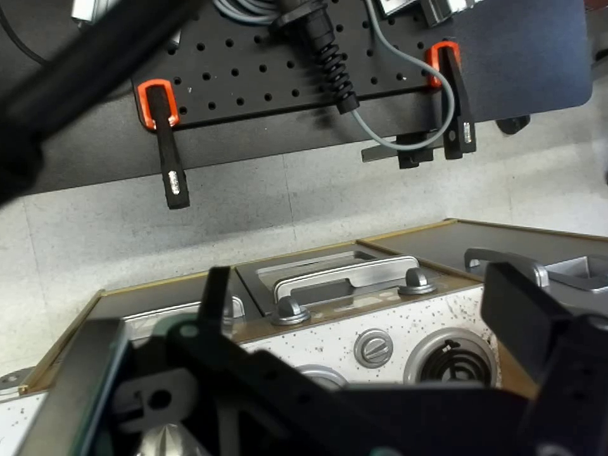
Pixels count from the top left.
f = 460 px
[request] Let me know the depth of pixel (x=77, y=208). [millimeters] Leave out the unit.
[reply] 1042
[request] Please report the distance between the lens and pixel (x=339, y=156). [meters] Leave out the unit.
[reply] 1.193
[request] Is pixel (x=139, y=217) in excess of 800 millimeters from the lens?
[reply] yes
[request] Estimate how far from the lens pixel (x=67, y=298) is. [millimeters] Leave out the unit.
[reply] 1051
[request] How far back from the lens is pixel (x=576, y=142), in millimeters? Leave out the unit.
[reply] 1358
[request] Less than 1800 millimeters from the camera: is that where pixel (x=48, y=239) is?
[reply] yes
